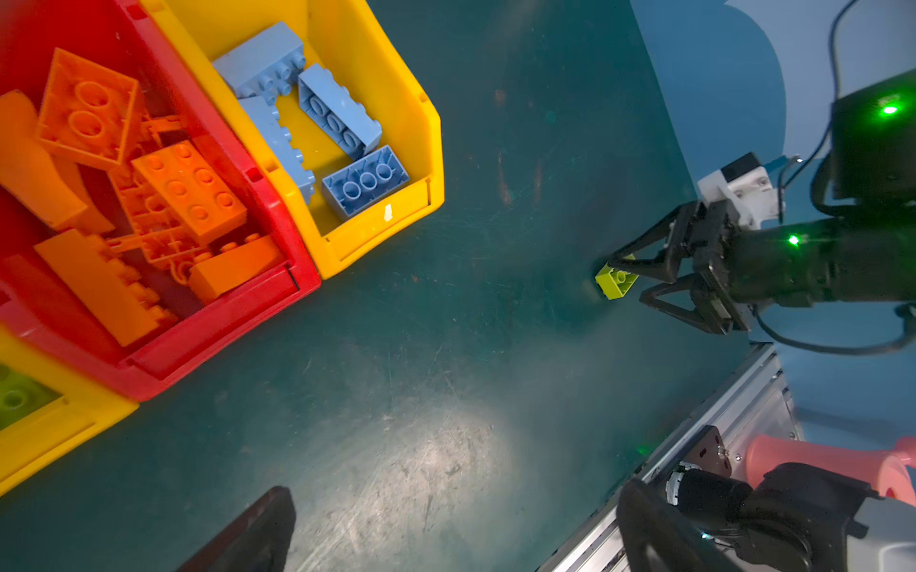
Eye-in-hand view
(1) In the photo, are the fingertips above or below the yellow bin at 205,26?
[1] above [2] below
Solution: [2]
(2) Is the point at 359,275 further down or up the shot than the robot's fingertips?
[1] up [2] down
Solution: [1]
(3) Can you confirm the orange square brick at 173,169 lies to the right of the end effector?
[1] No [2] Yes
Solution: [1]
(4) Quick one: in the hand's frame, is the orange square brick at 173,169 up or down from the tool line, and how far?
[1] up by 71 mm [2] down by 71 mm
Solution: [1]
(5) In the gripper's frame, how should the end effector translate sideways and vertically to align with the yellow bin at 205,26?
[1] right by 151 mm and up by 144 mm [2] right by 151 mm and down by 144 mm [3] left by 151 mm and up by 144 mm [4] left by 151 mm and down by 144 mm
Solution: [3]
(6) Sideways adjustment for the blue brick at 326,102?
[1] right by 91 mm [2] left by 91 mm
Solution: [2]
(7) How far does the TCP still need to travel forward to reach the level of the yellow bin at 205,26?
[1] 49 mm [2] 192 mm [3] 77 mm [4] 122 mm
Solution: [2]
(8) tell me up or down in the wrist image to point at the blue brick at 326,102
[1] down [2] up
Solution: [2]
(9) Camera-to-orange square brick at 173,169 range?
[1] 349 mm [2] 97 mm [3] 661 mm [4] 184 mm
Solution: [4]
